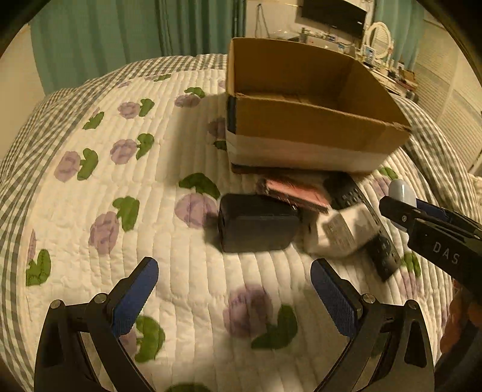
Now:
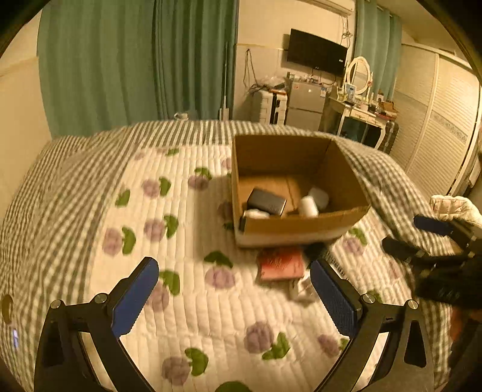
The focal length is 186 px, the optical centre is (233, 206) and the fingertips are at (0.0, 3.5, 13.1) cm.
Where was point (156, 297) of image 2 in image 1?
[103, 233]
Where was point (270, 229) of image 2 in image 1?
[276, 124]
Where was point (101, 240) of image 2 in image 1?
[56, 164]
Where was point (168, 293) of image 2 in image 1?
[118, 227]
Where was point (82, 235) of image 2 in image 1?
[40, 164]
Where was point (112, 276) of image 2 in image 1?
[59, 204]
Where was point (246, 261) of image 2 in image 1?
[241, 190]
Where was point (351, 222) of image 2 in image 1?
[386, 150]
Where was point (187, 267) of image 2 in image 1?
[154, 194]
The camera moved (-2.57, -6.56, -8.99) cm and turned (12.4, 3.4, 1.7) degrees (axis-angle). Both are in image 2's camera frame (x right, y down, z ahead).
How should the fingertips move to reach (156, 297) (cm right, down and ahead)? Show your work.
Match in image 1: (103, 233)
Lens distortion: too large to triangulate
Depth by eye: about 21.9 cm
Right of the camera: about -10.7 cm
Down from the camera: about 12.7 cm
Offset = (right, down, depth) - fingertips = (-10.7, 12.7, 21.9) - (0.0, 3.5, 13.1) = (-10.7, 9.2, 8.8) cm
Would the fingertips close on that exact spot? no
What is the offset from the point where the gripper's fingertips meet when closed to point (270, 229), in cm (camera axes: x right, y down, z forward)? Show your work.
Match in image 1: (276, 124)
Lens distortion: small
Corrected for the turn = (276, 124) rotated by (-12.4, -3.4, -1.7) degrees = (260, 168)
Shift in y = 168 - 229 = -61 px
Pixels from centre = 168 - 206 = -38 px
Depth = (focal length * move down - pixels from centre * move ahead) / shift = (186 * (-6.56) - (-38) * (-8.99)) / (-61) = (-1220.16 - 341.62) / (-61) = -1561.78 / (-61) = 25.6 cm
Right of the camera = (x - centre x) * depth / focal length = (270 - 233) * 25.6 / 186 = 5.1 cm
Down from the camera = (y - centre y) * depth / focal length = (229 - 206) * 25.6 / 186 = 3.2 cm
Offset = (right, down, depth) - fingertips = (5.1, 3.2, 25.6) - (0.0, 3.5, 13.1) = (5.1, -0.3, 12.5) cm
Would the fingertips close on that exact spot? no
